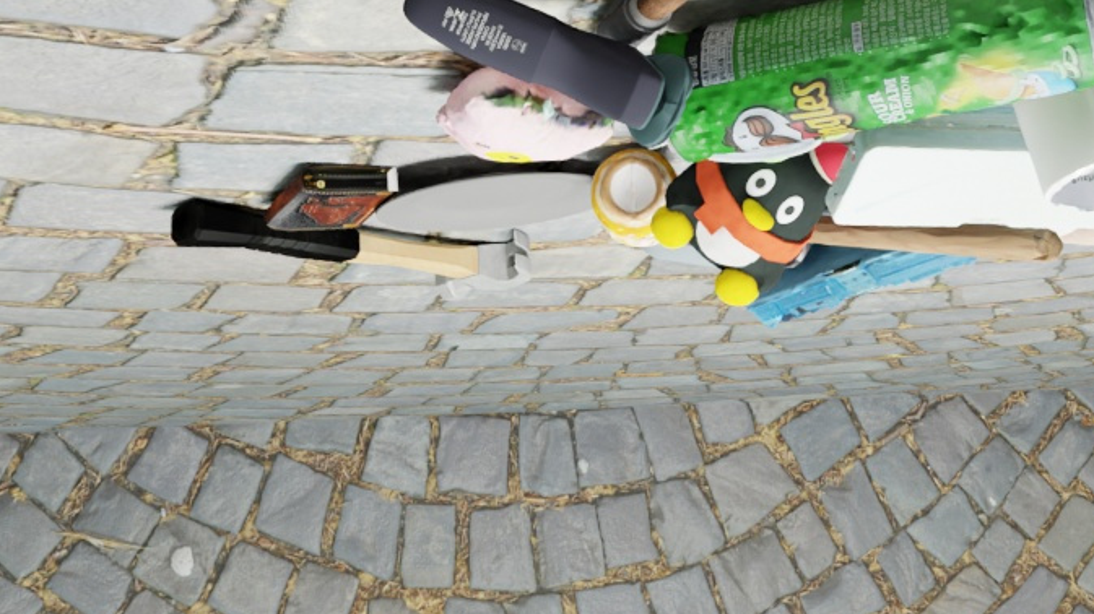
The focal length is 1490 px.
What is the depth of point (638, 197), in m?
1.027
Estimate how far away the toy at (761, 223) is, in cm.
98.2
